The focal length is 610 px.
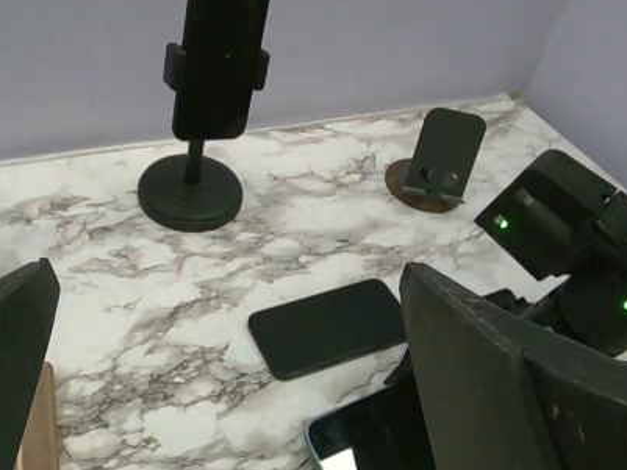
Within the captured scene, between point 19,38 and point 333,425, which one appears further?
point 19,38

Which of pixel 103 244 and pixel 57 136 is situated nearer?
pixel 103 244

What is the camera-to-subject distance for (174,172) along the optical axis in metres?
0.65

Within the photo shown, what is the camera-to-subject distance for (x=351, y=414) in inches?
19.17

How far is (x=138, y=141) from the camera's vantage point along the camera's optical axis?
0.71 m

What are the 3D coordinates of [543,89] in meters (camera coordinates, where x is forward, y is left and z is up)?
(0.967, -0.352, 0.225)

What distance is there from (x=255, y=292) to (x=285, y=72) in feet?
0.99

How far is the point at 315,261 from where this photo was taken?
2.056 ft

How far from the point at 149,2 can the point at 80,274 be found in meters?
0.28

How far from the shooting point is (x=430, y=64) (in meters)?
0.85

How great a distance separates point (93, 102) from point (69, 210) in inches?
5.06

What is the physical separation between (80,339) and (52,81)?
0.916ft

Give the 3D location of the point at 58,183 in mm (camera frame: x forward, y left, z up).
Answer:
(626, 271, 55)

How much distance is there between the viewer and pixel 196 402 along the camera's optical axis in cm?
48.9

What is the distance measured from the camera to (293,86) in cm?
76.6

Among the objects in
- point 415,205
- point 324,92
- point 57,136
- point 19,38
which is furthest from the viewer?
point 324,92

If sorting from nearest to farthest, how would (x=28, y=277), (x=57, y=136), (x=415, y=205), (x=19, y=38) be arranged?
(x=28, y=277)
(x=19, y=38)
(x=57, y=136)
(x=415, y=205)

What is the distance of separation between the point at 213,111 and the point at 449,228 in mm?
315

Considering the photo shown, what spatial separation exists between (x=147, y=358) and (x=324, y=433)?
157mm

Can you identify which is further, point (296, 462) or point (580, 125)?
point (580, 125)

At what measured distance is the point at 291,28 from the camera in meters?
0.70

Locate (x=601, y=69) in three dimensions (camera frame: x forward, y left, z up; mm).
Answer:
(876, -397, 231)

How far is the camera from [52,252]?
56.0 cm
